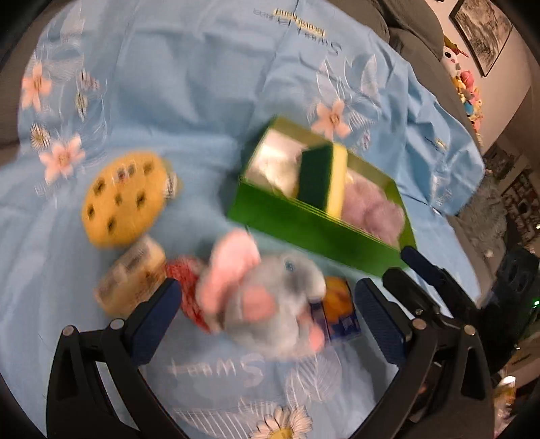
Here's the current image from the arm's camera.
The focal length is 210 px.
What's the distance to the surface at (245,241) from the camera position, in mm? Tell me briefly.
The surface at (245,241) is at a depth of 178 mm.
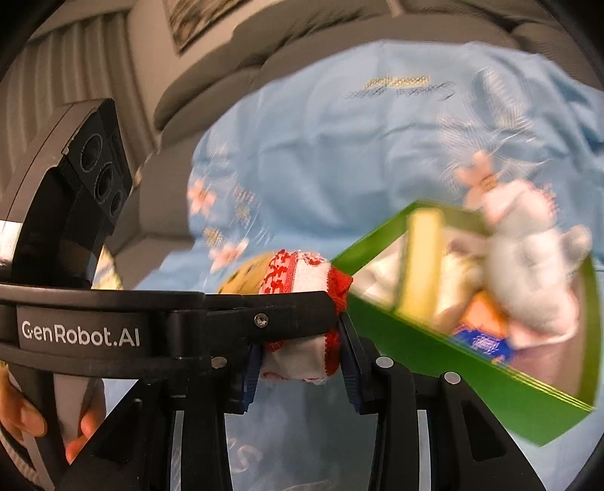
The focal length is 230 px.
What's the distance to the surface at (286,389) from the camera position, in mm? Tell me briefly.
The surface at (286,389) is at a depth of 196 mm.
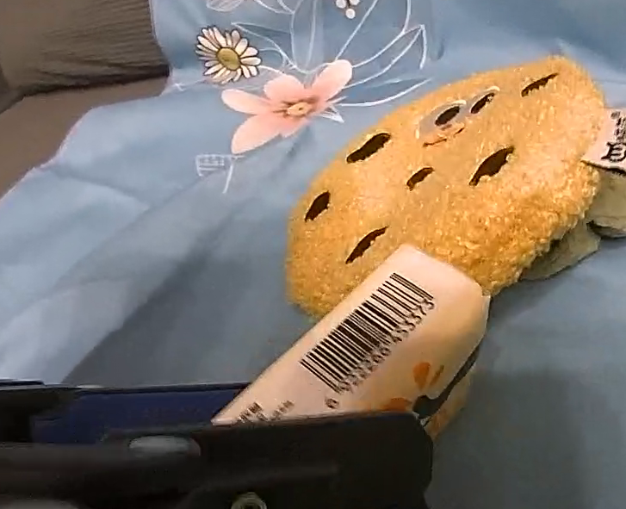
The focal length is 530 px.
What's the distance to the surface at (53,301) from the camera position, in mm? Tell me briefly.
The surface at (53,301) is at a depth of 233 mm.
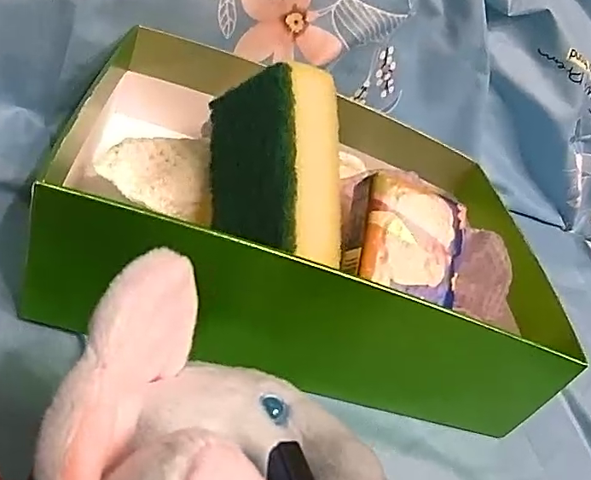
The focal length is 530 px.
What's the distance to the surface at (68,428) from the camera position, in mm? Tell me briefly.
The surface at (68,428) is at a depth of 88 mm.
